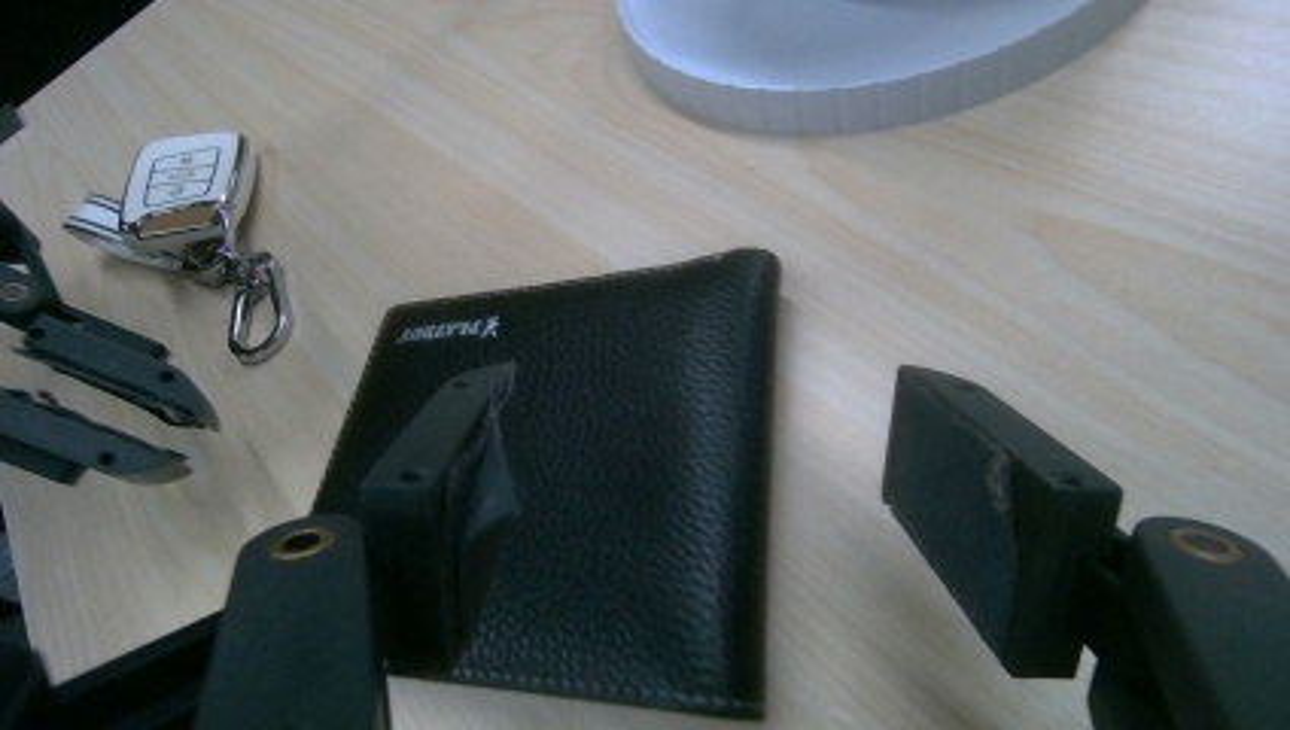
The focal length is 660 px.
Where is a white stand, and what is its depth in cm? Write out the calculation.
Location: (780, 68)
Edges: (640, 66), (1057, 66)
Span in the image = 1057 - 640 = 417 px
Actual span: about 11.8 cm
Depth = focal length * actual span / span in the image = 660 * 11.8 / 417 = 18.7 cm
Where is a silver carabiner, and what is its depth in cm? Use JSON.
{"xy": [257, 272], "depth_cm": 23.3}
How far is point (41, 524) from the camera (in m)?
0.211
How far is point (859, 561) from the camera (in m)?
0.130
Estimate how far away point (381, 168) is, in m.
0.248
